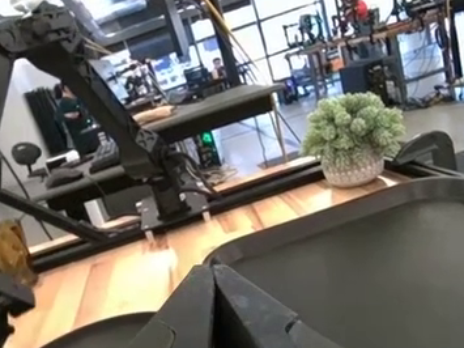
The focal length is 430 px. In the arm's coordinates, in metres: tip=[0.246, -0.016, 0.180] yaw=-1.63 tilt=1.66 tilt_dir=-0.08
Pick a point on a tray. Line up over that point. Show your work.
Tray: at (434, 272)
Going straight down, the gripper lands: below the image
Error right in the image ≈ 0.195 m
Error up in the image ≈ 0.280 m
Image right, in the arm's axes = (cos(yaw), sin(yaw)) = (cos(-1.63), sin(-1.63)) = (-0.059, -0.998)
Image up, in the arm's axes = (-sin(yaw), cos(yaw)) = (0.998, -0.059)
Move = error right × image right + error up × image up = 0.195 × (-0.059, -0.998) + 0.280 × (0.998, -0.059) = (0.268, -0.211) m
New position = tip + move = (0.246, -0.016) + (0.268, -0.211) = (0.514, -0.227) m
Length of the move = √(0.268² + (-0.211)²) = 0.341 m
Lined up before the move (within 0.02 m)? 0.341 ≥ 0.02, so no
